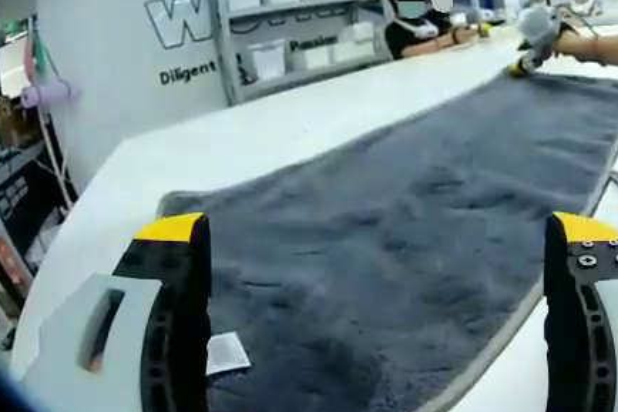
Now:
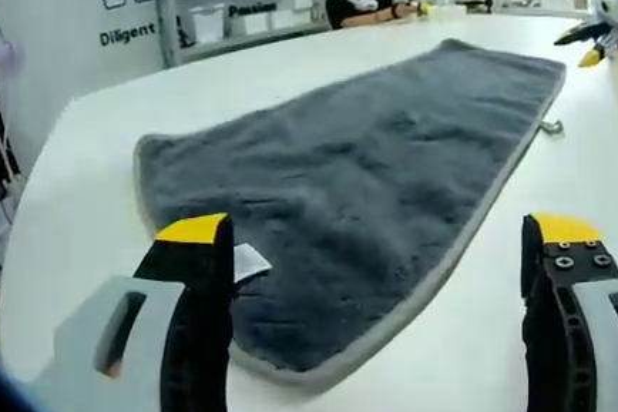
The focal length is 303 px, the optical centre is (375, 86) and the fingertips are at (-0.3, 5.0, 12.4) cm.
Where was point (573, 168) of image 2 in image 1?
out of view
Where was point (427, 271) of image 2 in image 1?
[421, 404]
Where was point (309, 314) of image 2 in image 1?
out of view
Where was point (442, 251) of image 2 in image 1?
[449, 378]
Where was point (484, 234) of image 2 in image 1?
[514, 350]
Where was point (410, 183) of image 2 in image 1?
[437, 273]
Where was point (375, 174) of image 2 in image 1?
[396, 258]
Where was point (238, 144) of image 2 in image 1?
[262, 206]
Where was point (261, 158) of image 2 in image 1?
[279, 227]
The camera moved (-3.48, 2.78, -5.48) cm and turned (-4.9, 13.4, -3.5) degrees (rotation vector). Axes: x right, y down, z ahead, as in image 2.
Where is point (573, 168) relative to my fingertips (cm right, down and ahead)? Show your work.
Match in image 1: out of view, so can't triangulate
Estimated depth ≈ 22.3 cm
Right of the camera ≈ 17.8 cm
Down from the camera ≈ 7.4 cm
From the fingertips = (right, down, depth) - fingertips = (17.8, 7.4, 22.3) - (-0.3, 5.0, 12.4) = (18.1, 2.4, 9.9) cm
Would closing now pinch that exact spot? no
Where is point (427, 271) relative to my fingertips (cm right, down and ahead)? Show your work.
Match in image 1: (421, 404)
Lens distortion: noticeable, but triangulation still works here
Without the rotation = (421, 404) rotated by (4.9, -13.4, 3.5) degrees = (332, 354)
Parallax in x = 332 - 427 = -95 px
Pixels from centre = 332 - 375 = -43 px
Depth = (focal length × move right - pixels from centre × move ahead) / parallax = (303 × (-3.48) - (-43) × (-5.48)) / (-95) = (-1054.44 - 235.64) / (-95) = -1290.08 / (-95) = 13.6 cm
Right of the camera ≈ 2.7 cm
Down from the camera ≈ 9.7 cm
From the fingertips = (right, down, depth) - fingertips = (2.7, 9.7, 13.6) - (-0.3, 5.0, 12.4) = (3.0, 4.7, 1.2) cm
Would closing now pinch that exact spot? no
